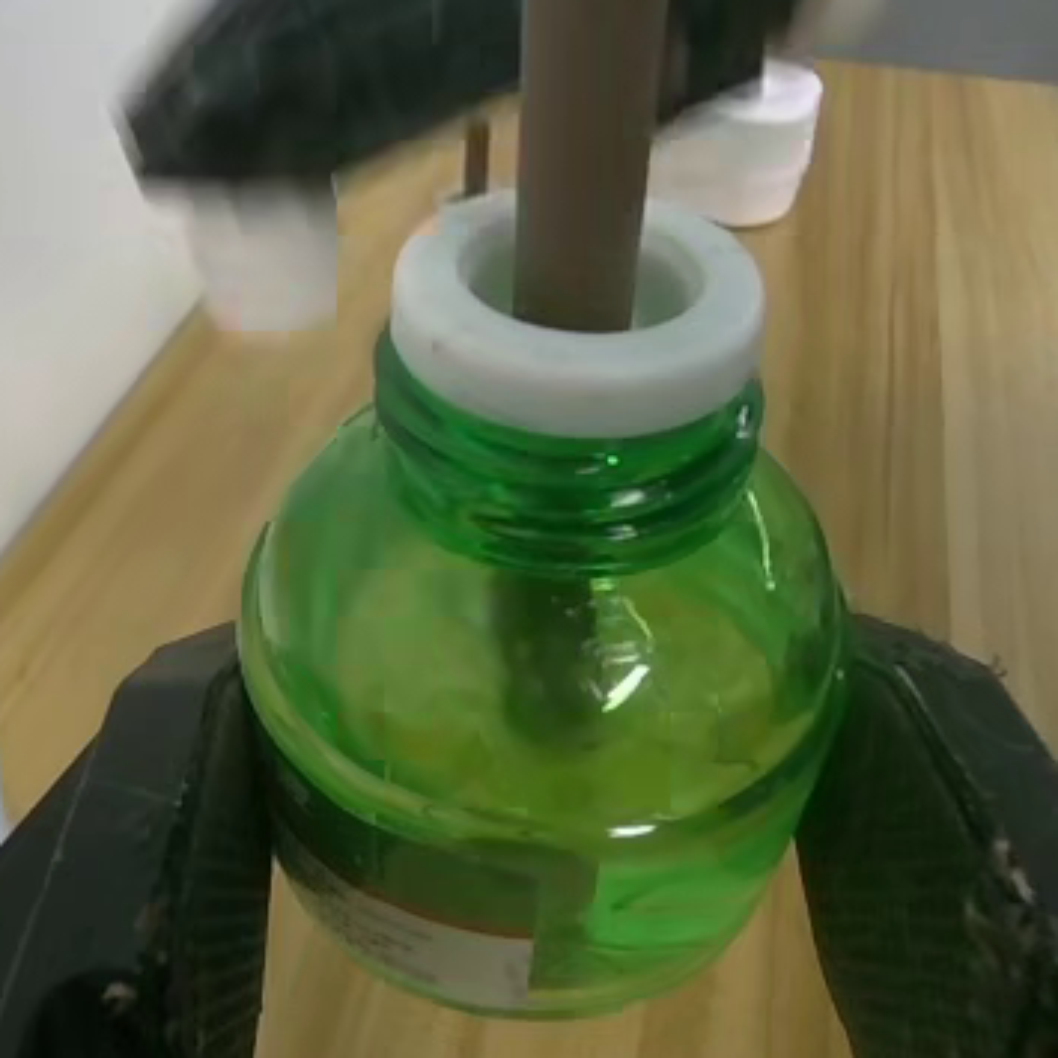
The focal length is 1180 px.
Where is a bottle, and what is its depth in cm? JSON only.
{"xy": [546, 627], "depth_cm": 7.0}
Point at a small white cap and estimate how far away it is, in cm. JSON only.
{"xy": [654, 377], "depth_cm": 6.2}
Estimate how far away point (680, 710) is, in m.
0.07
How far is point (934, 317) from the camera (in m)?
0.38
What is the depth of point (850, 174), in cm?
45.1
